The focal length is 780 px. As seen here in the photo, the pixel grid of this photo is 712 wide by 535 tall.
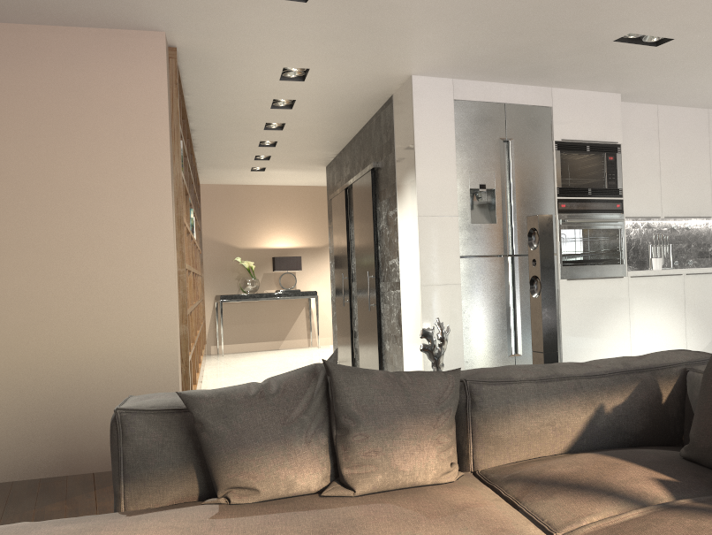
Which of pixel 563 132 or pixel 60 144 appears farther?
pixel 563 132

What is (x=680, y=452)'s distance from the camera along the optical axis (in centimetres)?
229

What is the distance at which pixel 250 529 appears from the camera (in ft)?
6.44

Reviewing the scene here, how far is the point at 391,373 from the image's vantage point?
2.38 metres

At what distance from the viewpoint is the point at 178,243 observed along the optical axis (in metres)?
4.99

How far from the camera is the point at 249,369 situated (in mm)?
9546

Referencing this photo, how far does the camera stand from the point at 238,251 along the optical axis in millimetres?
11991

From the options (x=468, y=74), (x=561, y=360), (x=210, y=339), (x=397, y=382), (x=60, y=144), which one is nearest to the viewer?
(x=397, y=382)

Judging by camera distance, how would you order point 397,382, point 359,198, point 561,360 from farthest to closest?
point 359,198 > point 561,360 > point 397,382

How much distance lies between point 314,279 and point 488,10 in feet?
27.3

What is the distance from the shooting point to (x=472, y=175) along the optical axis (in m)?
5.84

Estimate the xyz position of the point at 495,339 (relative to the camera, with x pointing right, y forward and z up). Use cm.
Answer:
(106, 586, -55)

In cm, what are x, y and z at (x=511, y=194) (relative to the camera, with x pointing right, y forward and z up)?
(120, 594, 57)

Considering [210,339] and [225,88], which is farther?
[210,339]

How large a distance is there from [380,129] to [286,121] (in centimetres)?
100

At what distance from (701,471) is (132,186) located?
358 centimetres

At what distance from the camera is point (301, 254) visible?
12.3 metres

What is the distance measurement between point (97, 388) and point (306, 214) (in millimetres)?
7873

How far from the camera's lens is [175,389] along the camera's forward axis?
4.70 metres

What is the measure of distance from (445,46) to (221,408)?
341cm

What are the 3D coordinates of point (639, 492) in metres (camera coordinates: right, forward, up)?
(0.75, 1.97, -0.60)

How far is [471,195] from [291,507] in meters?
4.19

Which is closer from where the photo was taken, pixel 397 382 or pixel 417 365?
pixel 397 382
